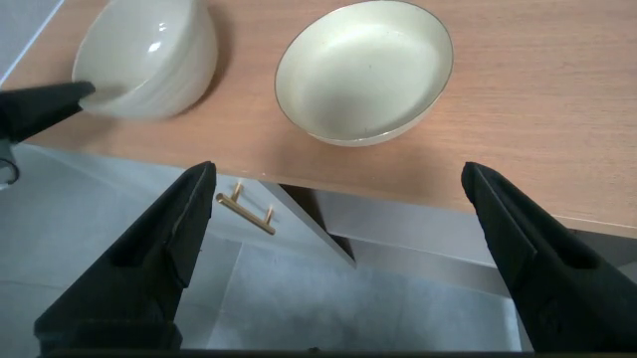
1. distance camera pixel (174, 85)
29.5cm
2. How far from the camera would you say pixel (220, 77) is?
38.4cm
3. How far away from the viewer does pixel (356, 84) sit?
30.8cm
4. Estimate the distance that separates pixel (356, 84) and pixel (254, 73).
13.1cm
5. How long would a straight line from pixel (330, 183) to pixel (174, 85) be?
17.0cm
